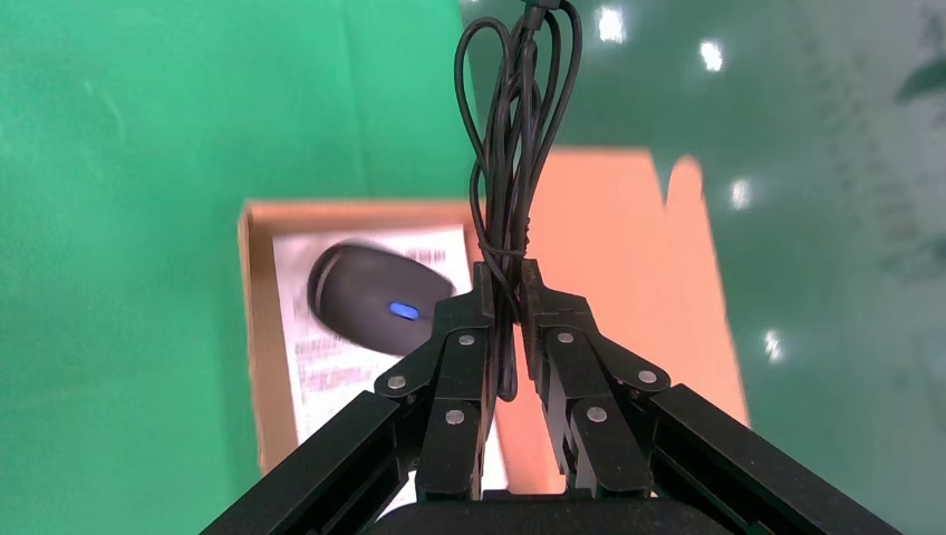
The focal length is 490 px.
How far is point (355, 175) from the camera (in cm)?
36.8
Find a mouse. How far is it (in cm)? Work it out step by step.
Position in the image: (376, 292)
Edges: (352, 341), (395, 254)
Size in the image = sqrt((395 - 352)^2 + (341 - 254)^2) = 97 px
Physical size: about 6.4 cm
Depth = focal length * physical size / size in the image = 490 * 6.4 / 97 = 32.3 cm
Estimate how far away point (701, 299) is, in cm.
43.8
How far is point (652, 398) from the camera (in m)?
0.10
